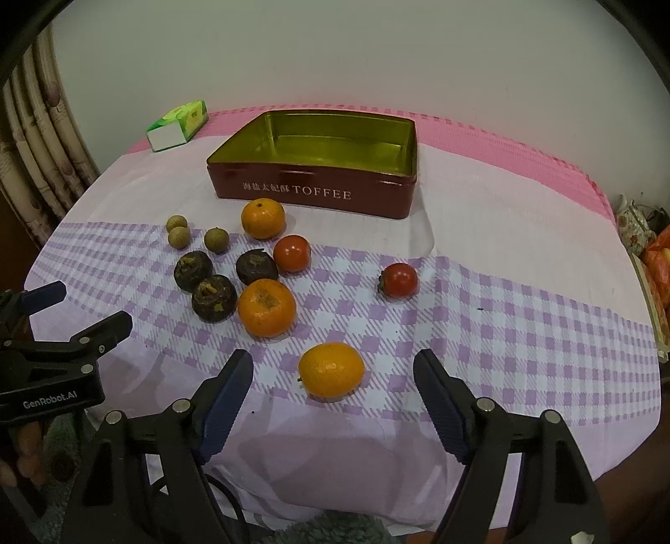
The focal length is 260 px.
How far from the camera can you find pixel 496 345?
17.6 cm

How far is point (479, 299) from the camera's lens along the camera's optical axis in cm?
20.0

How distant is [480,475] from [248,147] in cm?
41.0

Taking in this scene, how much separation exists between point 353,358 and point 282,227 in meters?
0.154

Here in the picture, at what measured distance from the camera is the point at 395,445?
14.1 cm

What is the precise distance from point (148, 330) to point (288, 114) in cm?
35.6

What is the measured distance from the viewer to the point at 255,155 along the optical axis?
0.340 metres

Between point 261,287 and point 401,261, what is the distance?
123mm

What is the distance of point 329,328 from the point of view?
0.191 meters

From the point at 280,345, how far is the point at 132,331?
15.2 cm

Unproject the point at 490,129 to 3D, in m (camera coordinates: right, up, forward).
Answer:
(0.332, 0.329, 0.398)

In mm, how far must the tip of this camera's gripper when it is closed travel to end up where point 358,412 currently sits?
58

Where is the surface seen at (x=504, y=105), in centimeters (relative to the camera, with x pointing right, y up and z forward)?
(35.0, 36.9, 34.6)

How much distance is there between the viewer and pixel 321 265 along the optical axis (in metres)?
0.223

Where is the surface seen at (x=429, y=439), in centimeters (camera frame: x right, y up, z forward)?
(6.3, -10.2, 13.9)

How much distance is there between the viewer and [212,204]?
0.919 feet

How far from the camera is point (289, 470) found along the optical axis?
0.135 metres

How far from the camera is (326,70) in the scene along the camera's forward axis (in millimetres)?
396

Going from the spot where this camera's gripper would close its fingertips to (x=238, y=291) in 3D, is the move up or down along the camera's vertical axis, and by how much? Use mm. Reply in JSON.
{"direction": "up", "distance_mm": 30}

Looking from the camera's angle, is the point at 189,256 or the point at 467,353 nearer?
the point at 467,353

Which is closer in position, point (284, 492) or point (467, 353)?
point (284, 492)

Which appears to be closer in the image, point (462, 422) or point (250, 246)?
point (462, 422)

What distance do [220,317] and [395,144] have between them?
33.5 cm

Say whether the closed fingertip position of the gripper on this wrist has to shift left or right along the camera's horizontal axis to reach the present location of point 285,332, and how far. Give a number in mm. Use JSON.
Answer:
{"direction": "left", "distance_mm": 38}

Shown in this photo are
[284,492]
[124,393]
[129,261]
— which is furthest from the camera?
[129,261]

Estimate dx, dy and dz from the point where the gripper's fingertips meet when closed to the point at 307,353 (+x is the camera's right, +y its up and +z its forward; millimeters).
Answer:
(-17, -6, 26)

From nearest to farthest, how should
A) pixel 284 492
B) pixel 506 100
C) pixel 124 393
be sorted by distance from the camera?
pixel 284 492
pixel 124 393
pixel 506 100
